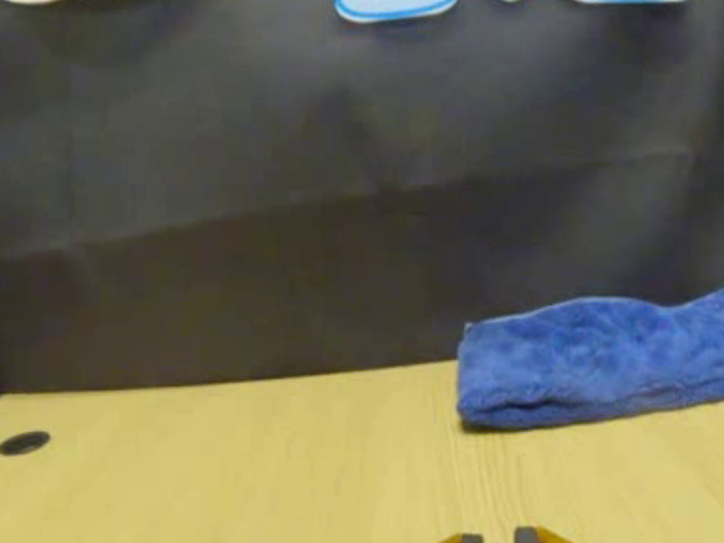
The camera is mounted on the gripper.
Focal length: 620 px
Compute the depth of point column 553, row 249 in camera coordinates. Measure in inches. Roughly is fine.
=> Point column 553, row 249 sits about 22 inches away.
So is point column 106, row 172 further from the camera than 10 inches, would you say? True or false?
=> true
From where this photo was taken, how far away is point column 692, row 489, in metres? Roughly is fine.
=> It's about 0.28 metres away.
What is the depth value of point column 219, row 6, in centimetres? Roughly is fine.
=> That's 55 centimetres.
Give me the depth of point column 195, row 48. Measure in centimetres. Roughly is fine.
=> Maybe 55 centimetres.
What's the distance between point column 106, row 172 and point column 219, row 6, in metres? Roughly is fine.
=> About 0.22 metres.
